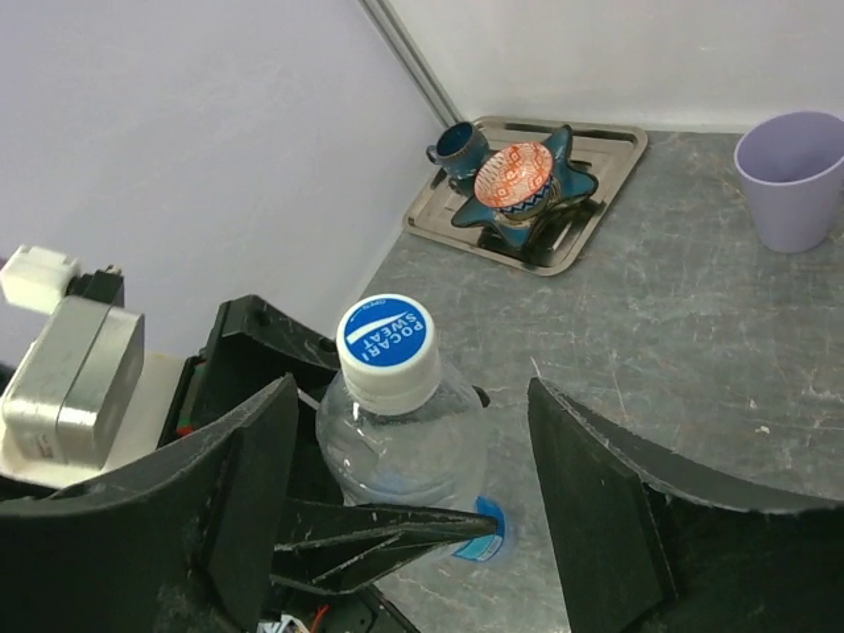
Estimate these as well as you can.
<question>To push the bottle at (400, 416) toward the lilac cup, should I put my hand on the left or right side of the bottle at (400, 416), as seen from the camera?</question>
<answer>Left</answer>
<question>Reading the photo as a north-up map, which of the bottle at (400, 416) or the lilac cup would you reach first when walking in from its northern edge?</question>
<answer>The lilac cup</answer>
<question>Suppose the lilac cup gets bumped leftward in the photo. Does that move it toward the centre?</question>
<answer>Yes</answer>
